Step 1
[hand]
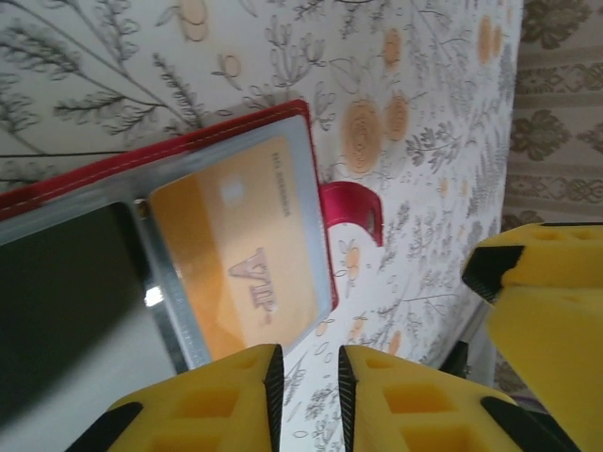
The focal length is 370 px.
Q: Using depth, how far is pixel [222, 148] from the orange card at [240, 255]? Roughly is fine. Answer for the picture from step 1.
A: I get 4 centimeters.
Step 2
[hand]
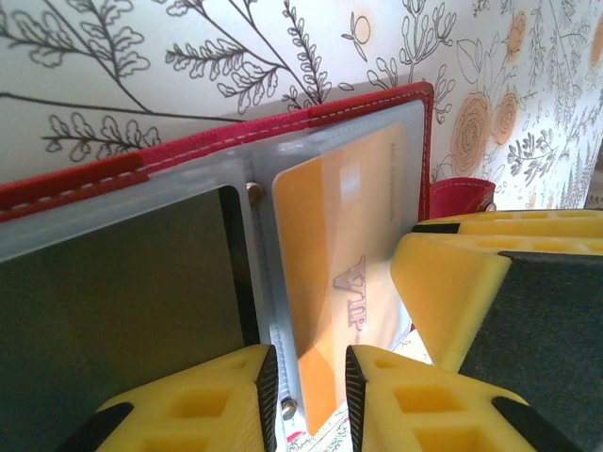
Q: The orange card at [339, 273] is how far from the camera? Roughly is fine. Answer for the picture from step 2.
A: Close to 10 centimeters.
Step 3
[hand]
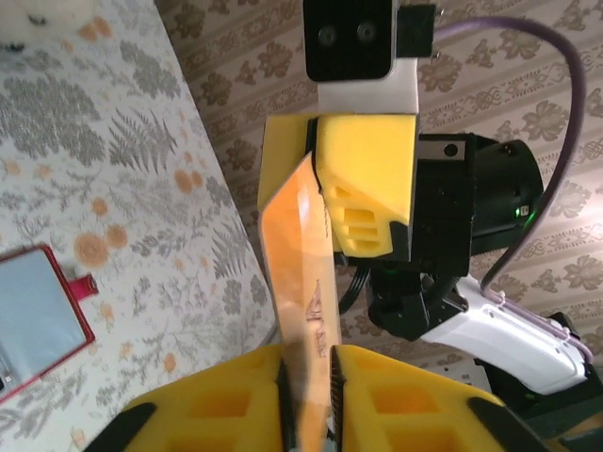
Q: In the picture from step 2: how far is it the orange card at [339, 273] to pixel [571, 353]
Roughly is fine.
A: That's roughly 5 centimeters.
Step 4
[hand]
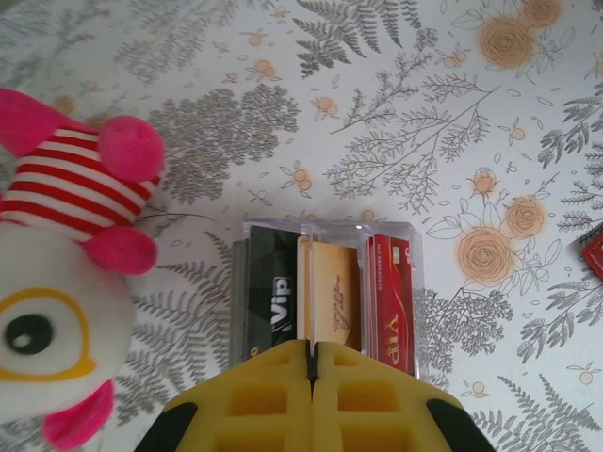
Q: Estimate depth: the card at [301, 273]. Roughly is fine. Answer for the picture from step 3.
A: It's 9 centimeters away.
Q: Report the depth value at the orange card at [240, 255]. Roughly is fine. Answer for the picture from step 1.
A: 13 centimeters, roughly.
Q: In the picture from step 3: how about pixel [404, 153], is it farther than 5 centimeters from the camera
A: Yes.
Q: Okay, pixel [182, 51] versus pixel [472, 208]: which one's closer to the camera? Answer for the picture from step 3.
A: It looks like pixel [472, 208] is nearer.
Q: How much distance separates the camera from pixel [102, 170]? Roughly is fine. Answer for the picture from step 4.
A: Estimated at 22 centimeters.
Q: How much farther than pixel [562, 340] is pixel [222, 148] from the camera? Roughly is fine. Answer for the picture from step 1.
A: About 4 centimeters further away.
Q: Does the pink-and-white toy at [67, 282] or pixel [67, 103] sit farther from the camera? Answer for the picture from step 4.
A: It's pixel [67, 103].
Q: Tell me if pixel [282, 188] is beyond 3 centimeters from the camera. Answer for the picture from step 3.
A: Yes.
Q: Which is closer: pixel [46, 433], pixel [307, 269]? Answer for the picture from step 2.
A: Pixel [46, 433] is closer to the camera.
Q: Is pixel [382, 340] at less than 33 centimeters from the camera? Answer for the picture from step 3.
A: No.
